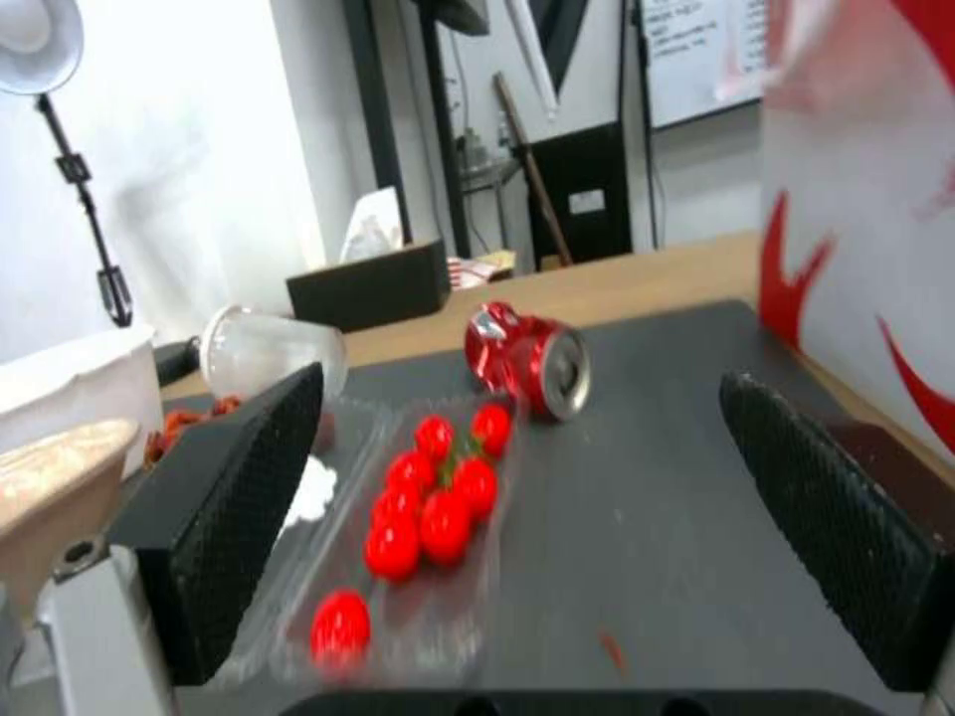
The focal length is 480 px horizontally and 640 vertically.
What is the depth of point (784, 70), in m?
0.32
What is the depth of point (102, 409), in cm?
43.2
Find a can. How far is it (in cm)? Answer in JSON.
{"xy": [528, 356], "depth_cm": 36.9}
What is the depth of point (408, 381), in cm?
51.8
